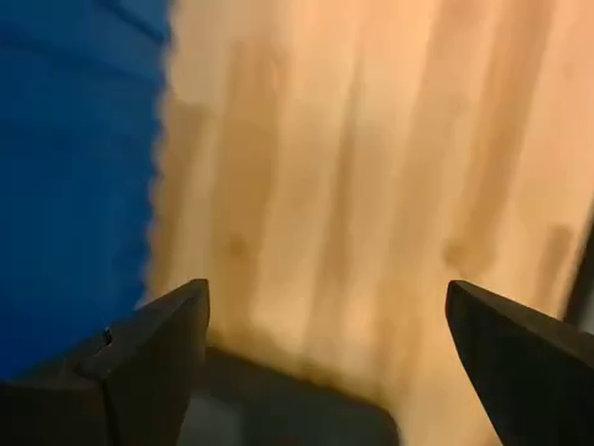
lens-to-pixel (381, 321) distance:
31.7 centimetres.
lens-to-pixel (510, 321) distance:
8.0 centimetres.
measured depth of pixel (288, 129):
29.0 centimetres.
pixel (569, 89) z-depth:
27.7 centimetres.
